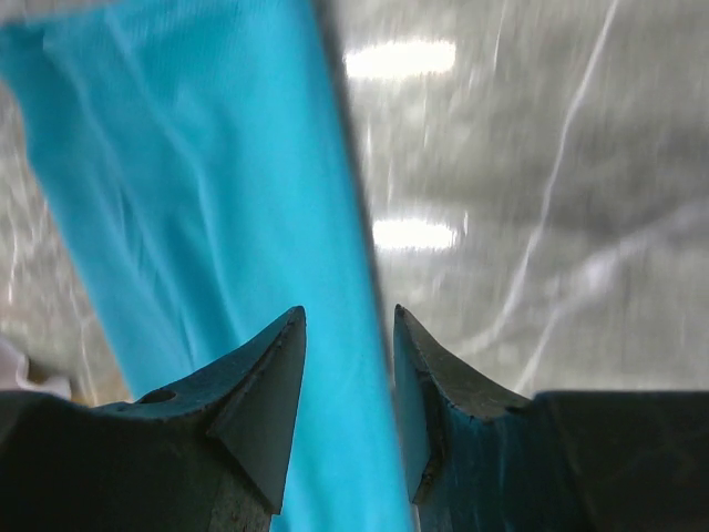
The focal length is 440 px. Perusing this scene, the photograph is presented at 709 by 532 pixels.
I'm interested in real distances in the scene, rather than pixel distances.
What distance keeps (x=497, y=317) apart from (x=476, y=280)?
0.020 m

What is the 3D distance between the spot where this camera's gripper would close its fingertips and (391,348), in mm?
86

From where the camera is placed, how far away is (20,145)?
0.888ft

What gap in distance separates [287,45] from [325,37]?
0.055 feet

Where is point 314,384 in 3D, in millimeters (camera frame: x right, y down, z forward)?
(-28, 69, 248)

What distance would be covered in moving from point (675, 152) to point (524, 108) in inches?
2.06

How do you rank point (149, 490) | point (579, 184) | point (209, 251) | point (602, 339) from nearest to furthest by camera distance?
1. point (149, 490)
2. point (579, 184)
3. point (602, 339)
4. point (209, 251)

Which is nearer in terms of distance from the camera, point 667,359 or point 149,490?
point 149,490

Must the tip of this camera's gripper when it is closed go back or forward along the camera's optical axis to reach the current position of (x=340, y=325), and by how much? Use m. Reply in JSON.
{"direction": "forward", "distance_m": 0.073}

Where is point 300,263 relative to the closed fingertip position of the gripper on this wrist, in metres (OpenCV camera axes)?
(-0.025, -0.019, 0.064)

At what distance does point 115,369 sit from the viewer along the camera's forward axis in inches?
13.45

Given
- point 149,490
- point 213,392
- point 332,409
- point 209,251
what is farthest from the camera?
point 332,409

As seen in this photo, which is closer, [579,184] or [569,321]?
[579,184]

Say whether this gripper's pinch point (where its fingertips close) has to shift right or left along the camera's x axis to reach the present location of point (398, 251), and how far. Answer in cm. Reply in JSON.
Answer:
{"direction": "right", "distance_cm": 2.1}

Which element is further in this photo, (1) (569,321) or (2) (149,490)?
(1) (569,321)

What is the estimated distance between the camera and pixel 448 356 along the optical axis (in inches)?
3.92

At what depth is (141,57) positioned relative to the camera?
0.179 metres

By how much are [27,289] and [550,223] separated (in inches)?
15.04

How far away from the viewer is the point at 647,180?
0.153 meters

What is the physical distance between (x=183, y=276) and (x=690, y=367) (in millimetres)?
246

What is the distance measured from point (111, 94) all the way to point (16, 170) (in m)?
0.141

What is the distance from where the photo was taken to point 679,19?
0.434 ft

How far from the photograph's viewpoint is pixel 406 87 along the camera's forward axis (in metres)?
0.171

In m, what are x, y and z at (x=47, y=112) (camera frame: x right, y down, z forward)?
(-0.166, -0.079, 0.226)

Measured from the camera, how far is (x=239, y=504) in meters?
0.076

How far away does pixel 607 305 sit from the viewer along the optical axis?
0.582 feet

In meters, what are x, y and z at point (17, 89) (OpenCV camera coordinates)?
(-0.179, -0.090, 0.222)
